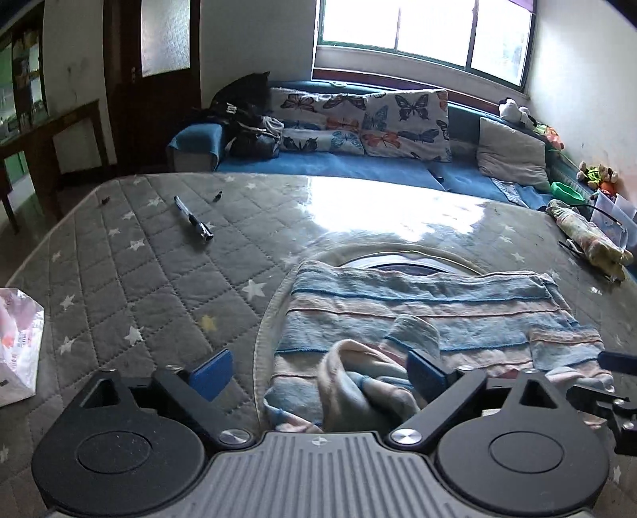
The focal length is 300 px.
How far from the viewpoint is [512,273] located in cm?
33.7

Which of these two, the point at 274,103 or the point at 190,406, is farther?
the point at 274,103

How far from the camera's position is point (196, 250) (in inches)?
13.24

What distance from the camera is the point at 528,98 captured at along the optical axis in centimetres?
195.2

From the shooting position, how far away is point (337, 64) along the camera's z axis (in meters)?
1.985

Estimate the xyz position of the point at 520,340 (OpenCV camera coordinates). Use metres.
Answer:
(0.218, 0.066, 0.264)

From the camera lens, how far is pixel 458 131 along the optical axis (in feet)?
5.441

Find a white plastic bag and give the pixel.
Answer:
[16, 342]

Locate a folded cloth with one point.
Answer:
(589, 242)

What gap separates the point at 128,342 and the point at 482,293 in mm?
383

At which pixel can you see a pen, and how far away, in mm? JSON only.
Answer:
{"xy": [195, 223], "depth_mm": 361}

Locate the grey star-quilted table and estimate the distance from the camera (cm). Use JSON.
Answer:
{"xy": [159, 279], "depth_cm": 29.6}

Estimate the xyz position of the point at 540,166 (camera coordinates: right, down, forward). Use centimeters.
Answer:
(157.4, -81.2, 157.0)

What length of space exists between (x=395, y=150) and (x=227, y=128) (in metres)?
0.946

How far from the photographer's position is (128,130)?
6.224 ft

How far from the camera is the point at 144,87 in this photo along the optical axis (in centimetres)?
171.0

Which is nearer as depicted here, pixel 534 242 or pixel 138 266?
pixel 138 266

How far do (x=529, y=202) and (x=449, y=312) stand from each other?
1.599 m

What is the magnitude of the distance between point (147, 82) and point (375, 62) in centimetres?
190.2

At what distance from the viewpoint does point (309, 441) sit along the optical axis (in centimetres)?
6.0
